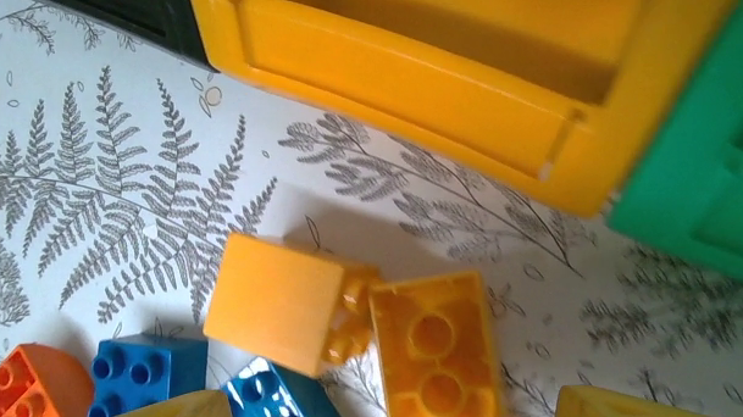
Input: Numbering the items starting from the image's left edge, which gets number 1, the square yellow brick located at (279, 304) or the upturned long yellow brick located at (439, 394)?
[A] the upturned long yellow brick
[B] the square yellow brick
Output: [B] the square yellow brick
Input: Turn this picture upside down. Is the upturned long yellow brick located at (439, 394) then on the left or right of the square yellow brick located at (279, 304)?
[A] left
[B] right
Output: [A] left
